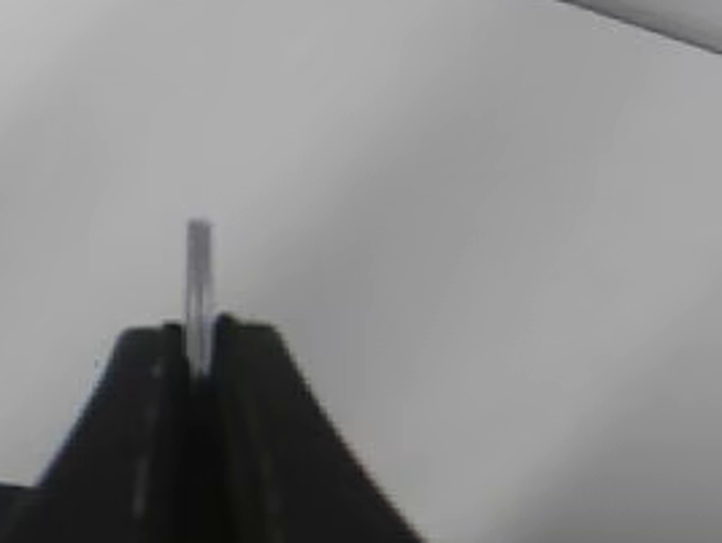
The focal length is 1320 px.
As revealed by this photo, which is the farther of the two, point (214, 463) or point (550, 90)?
point (550, 90)

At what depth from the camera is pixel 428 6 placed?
1.336 ft

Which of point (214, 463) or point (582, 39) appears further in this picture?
point (582, 39)

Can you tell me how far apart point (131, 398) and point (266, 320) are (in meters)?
0.272

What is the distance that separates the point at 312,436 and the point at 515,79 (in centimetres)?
29.0

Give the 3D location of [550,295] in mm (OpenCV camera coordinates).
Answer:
(46, 5, 333)

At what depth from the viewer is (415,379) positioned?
337 millimetres

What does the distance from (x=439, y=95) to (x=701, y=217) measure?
9.1cm

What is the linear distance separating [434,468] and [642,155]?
9.5cm

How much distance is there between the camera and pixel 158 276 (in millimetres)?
399

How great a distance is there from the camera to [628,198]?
33.8cm

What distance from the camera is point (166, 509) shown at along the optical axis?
87 millimetres

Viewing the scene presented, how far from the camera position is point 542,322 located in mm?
330

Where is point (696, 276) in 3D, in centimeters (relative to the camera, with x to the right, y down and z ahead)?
(7.6, 0.1, 31.8)

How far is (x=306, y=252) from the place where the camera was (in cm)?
37.7

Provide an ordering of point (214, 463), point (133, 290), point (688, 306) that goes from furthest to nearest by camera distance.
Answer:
point (133, 290) → point (688, 306) → point (214, 463)

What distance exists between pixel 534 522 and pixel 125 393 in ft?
0.704

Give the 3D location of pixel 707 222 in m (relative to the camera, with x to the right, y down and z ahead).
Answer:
(0.081, -0.012, 0.325)

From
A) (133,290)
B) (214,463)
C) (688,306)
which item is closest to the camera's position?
(214,463)

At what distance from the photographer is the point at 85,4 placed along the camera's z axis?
0.498m

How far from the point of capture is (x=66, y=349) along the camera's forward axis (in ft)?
1.320

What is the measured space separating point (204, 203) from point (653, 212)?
0.460 ft
